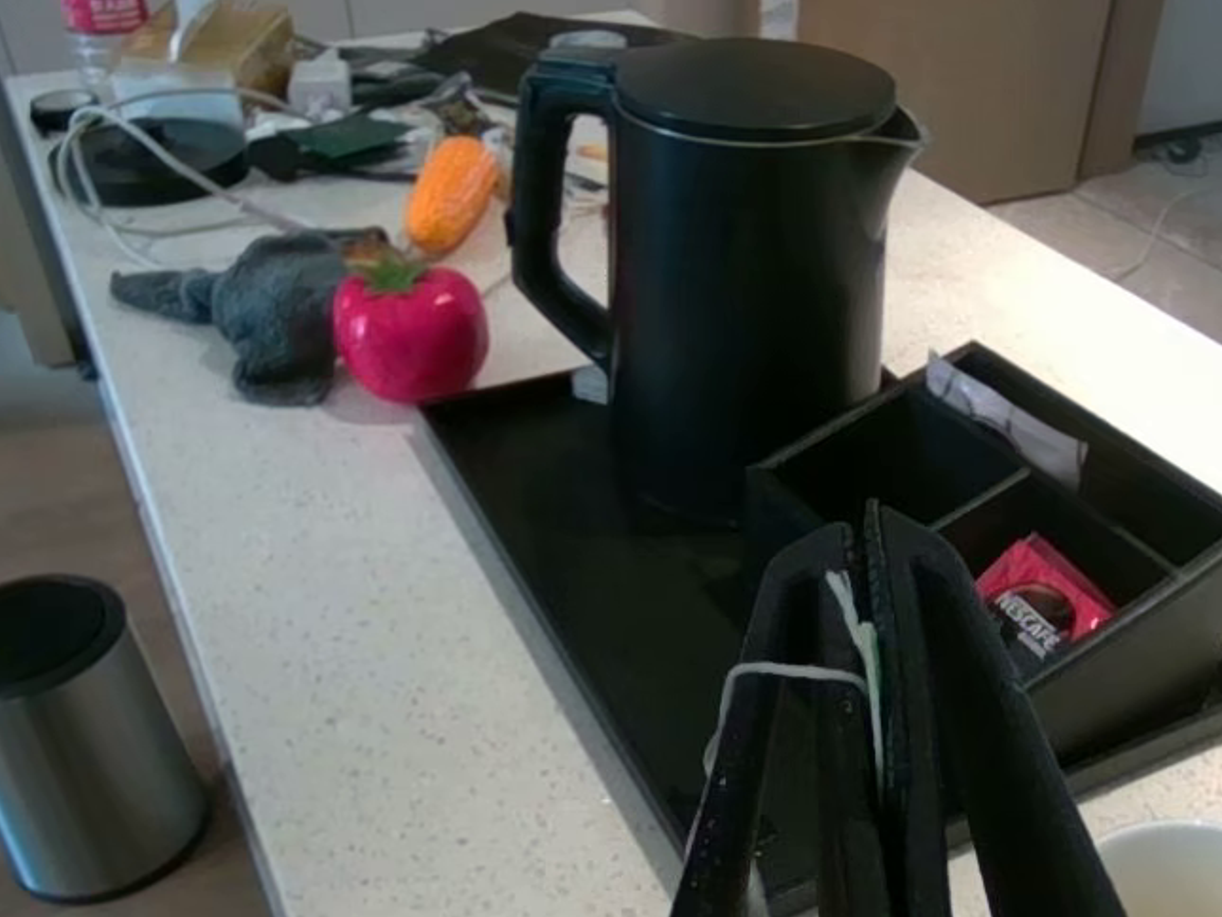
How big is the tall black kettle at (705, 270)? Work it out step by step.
Actual size ≈ 21.1 cm
Edge pixels: (682, 514), (728, 40)
Size in the image = sqrt((728 - 682)^2 + (514 - 40)^2) = 476 px
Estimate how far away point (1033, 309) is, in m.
0.770
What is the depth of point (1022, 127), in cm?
301.2
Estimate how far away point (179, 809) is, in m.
1.506
